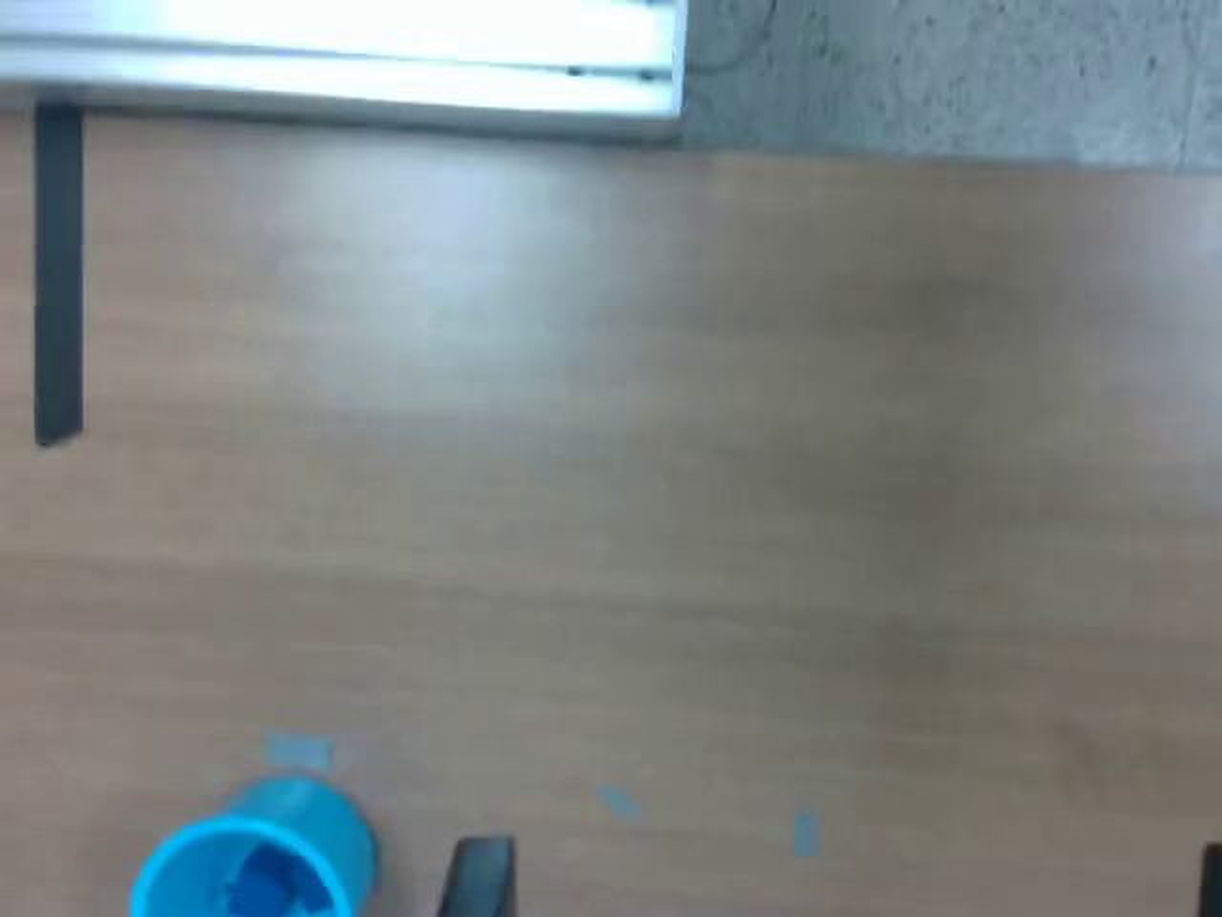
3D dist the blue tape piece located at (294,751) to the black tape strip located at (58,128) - 317 mm.
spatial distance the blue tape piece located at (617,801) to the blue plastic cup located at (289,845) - 157 mm.
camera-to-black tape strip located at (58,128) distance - 551 mm.
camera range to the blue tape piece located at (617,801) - 575 mm.
